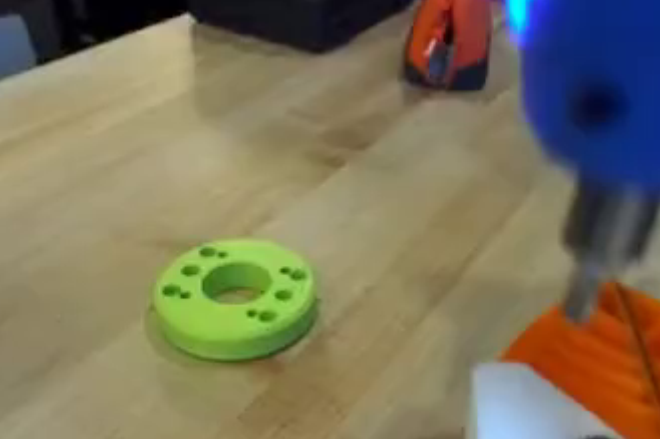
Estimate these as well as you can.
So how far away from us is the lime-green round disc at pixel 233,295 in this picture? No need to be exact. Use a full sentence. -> The distance from the camera to the lime-green round disc at pixel 233,295 is 17 in.
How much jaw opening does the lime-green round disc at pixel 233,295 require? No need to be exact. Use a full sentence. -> Side to side, the width of the lime-green round disc at pixel 233,295 is about 3 in.
